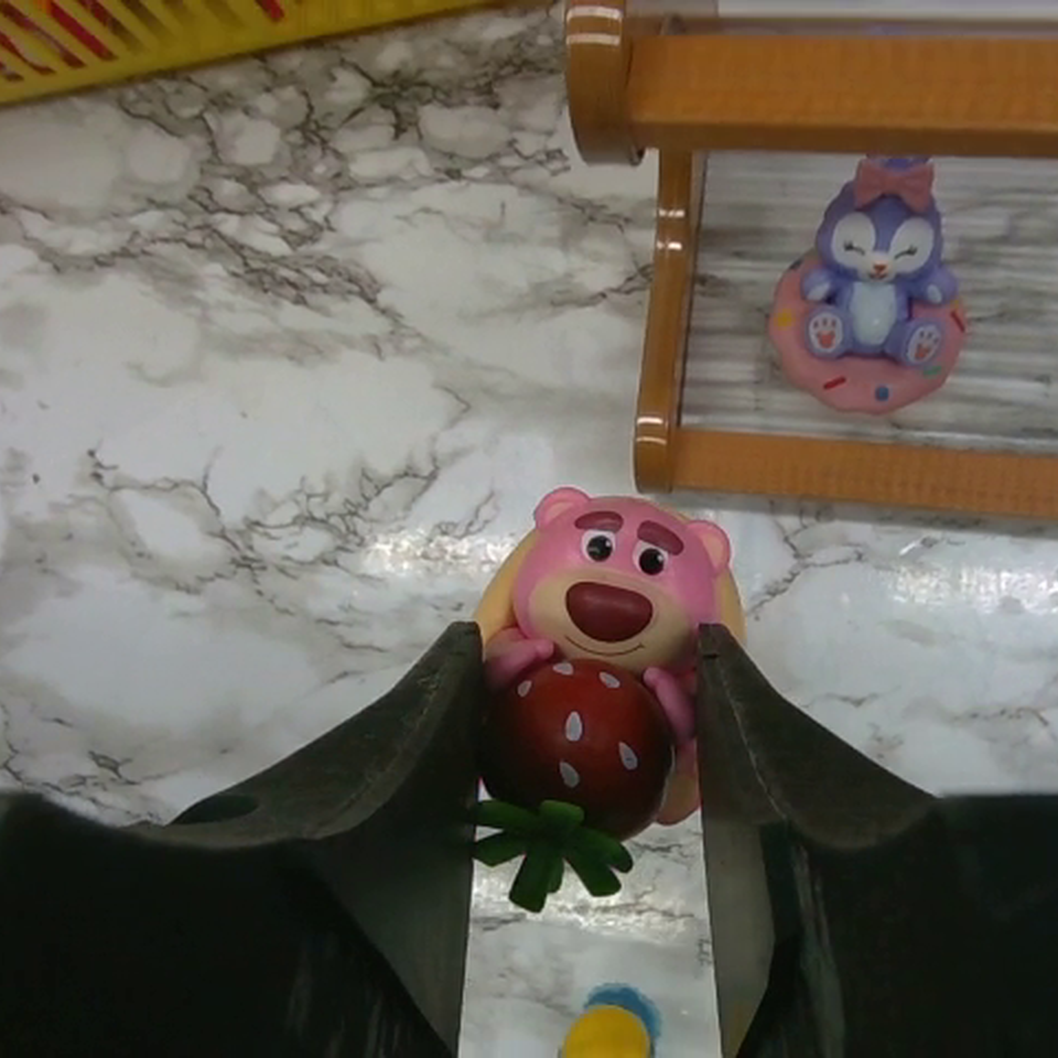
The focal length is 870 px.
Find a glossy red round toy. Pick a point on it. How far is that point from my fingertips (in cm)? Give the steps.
Where the fingertips would meet: pixel (594, 648), depth ~ 14.9 cm
Glossy red round toy: pixel (576, 732), depth ~ 12.7 cm
Forward = object depth - fingertip depth = 12.7 - 14.9 = -2.2 cm
Right of the fingertips ~ -0.2 cm
Down from the fingertips ~ 1.0 cm
Straight-line distance = sqrt(forward**2 + right**2 + down**2) = sqrt((-2.2)**2 + (-0.2)**2 + 1.0**2) = 2.4 cm
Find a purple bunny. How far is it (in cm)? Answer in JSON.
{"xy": [880, 232], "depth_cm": 25.1}
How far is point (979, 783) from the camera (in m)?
0.284
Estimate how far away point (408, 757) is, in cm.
9.0
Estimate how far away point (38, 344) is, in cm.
36.0
